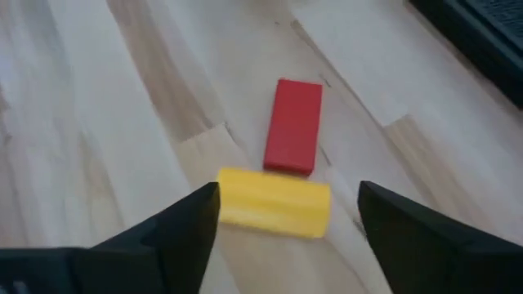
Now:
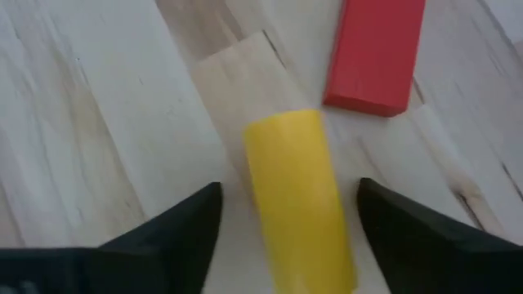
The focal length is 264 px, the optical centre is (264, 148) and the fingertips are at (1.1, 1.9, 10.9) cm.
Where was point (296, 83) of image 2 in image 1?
[245, 156]
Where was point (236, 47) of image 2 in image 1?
[206, 133]
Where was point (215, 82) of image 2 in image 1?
[191, 156]
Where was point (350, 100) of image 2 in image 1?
[280, 164]
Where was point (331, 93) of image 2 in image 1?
[265, 162]
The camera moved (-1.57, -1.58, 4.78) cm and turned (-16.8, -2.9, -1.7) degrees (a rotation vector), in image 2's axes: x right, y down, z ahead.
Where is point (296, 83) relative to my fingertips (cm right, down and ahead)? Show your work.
Same point in image 1: (245, 156)
Lens distortion: small
Without the rotation = (245, 156) rotated by (16.8, 2.9, 1.7) degrees = (259, 77)
Parallax in x = 259 - 296 = -37 px
Pixels from centre = 259 - 264 = -5 px
Depth = (focal length * move right - pixels from centre * move ahead) / parallax = (264 * (-1.57) - (-5) * 4.78) / (-37) = (-414.48 - (-23.9)) / (-37) = -390.58 / (-37) = 10.6 cm
Right of the camera = (x - centre x) * depth / focal length = (296 - 264) * 10.6 / 264 = 1.3 cm
Down from the camera = (y - centre y) * depth / focal length = (83 - 148) * 10.6 / 264 = -2.6 cm
Offset = (right, down, depth) - fingertips = (1.3, -2.6, 10.6) - (1.1, 1.9, 10.9) = (0.2, -4.5, -0.3) cm
Would the fingertips close on that exact spot? no
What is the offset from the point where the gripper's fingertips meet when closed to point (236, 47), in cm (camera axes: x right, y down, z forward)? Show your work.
Same point in image 1: (206, 133)
Lens distortion: small
Without the rotation = (206, 133) rotated by (16.8, 2.9, 1.7) degrees = (218, 51)
Parallax in x = 218 - 236 = -18 px
Pixels from centre = 218 - 264 = -46 px
Depth = (focal length * move right - pixels from centre * move ahead) / parallax = (264 * (-1.57) - (-46) * 4.78) / (-18) = (-414.48 - (-219.88)) / (-18) = -194.6 / (-18) = 10.8 cm
Right of the camera = (x - centre x) * depth / focal length = (236 - 264) * 10.8 / 264 = -1.1 cm
Down from the camera = (y - centre y) * depth / focal length = (47 - 148) * 10.8 / 264 = -4.1 cm
Offset = (right, down, depth) - fingertips = (-1.1, -4.1, 10.8) - (1.1, 1.9, 10.9) = (-2.2, -6.0, -0.1) cm
Would the fingertips close on that exact spot? no
